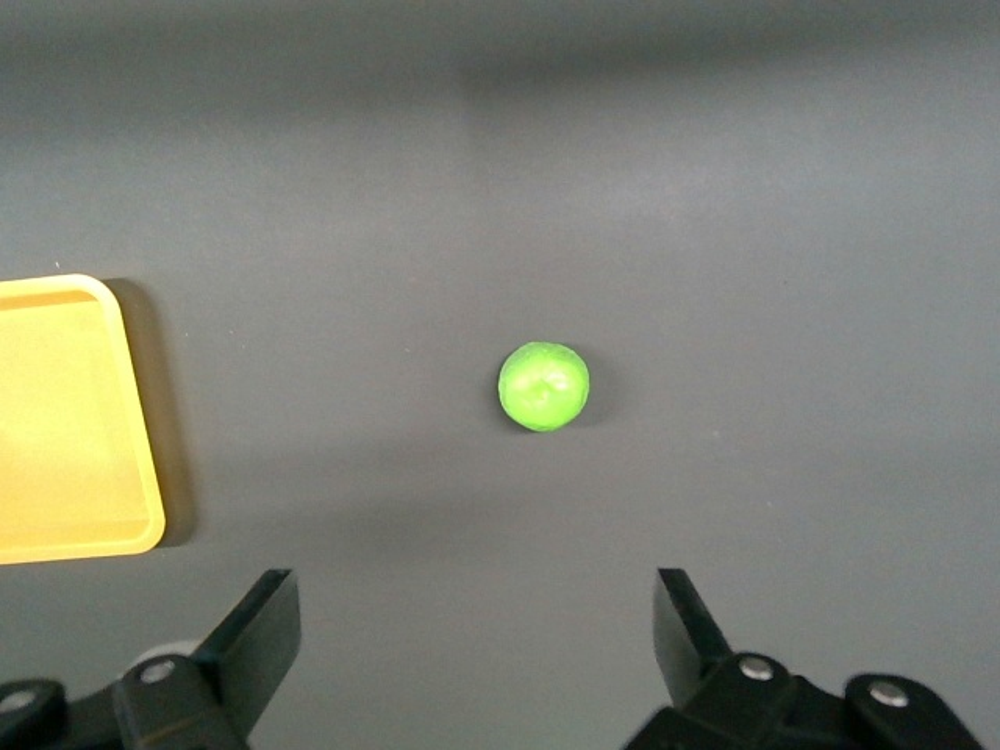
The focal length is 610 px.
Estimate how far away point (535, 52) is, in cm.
50.9
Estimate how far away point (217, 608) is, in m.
0.61
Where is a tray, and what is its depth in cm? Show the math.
Location: (78, 475)
Edges: (82, 275), (82, 557)
Size in the image = 557 − 275 = 282 px
Real size ≈ 27.7 cm
Depth = focal length × real size / size in the image = 610 × 27.7 / 282 = 59.9 cm
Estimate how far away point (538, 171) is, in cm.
52.6
